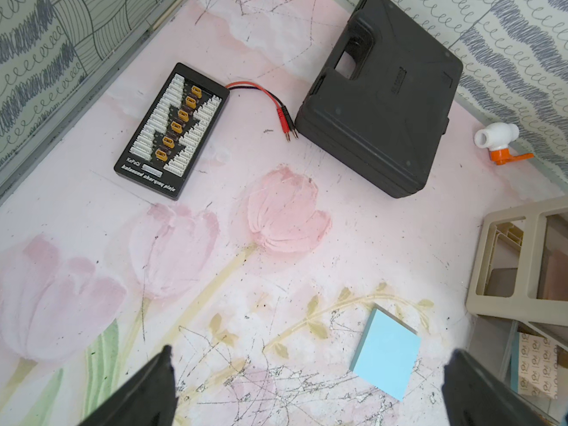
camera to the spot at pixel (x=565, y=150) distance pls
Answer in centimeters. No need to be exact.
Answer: It's 50 centimeters away.
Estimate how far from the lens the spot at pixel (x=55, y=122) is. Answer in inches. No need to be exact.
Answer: 15 inches or so.
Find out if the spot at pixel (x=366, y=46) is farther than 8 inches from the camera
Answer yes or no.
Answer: Yes.
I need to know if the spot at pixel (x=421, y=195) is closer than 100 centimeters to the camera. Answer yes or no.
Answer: Yes.
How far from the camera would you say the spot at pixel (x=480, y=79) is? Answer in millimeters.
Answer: That's 475 millimeters.
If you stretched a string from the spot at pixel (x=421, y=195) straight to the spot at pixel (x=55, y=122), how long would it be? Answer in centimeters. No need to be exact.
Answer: Just about 49 centimeters.
